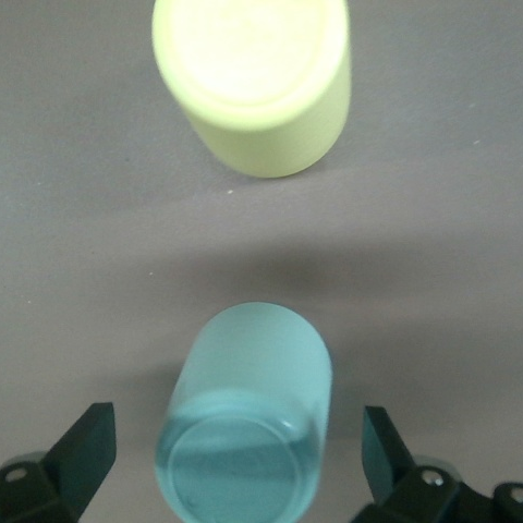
How far is the mint cup near (246, 420) from me, looking through this camera?
Answer: roughly 131 millimeters
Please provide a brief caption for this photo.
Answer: Two pastel cups viewed from a robot gripper
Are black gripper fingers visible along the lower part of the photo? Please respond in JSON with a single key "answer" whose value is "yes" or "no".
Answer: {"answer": "yes"}
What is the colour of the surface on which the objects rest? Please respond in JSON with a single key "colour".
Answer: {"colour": "grey"}
